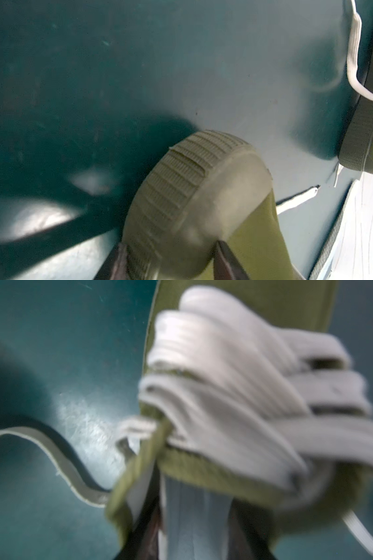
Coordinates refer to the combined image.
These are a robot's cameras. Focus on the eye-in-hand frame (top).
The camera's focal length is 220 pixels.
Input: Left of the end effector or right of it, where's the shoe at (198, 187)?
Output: Easy: right.
